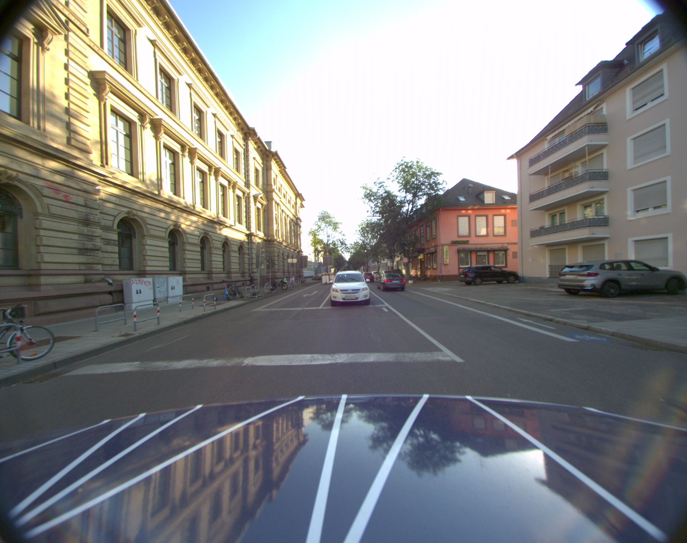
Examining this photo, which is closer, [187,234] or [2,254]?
[2,254]

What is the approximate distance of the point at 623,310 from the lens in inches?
329

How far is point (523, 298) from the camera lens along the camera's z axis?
41.4 feet

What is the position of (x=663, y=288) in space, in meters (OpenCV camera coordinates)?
(13.59, 0.59, 10.28)

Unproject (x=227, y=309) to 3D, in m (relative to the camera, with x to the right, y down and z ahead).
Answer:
(-5.70, 1.71, 11.66)

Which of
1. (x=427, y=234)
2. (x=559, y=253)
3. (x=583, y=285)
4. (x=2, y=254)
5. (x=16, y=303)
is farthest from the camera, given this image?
(x=427, y=234)

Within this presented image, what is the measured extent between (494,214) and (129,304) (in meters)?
32.0

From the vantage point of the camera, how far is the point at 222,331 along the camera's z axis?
7.55 metres

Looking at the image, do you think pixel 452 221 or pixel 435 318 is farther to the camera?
pixel 452 221

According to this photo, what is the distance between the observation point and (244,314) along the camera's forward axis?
10.7m

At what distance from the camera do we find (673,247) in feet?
36.5

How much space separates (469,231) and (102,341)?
29.9 meters

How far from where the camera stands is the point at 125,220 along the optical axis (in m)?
11.2

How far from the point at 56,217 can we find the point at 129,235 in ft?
12.3

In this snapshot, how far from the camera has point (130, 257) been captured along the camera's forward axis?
39.0ft

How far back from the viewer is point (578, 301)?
10535mm

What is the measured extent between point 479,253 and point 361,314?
76.3ft

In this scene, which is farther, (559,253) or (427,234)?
(427,234)

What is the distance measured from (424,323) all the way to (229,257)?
732 inches

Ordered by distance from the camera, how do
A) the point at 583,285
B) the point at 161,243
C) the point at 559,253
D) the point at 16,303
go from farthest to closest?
the point at 559,253
the point at 161,243
the point at 583,285
the point at 16,303

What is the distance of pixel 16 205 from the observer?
291 inches

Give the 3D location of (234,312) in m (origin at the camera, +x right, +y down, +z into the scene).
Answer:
(-5.21, 1.81, 11.42)

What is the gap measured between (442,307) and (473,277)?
1136 centimetres
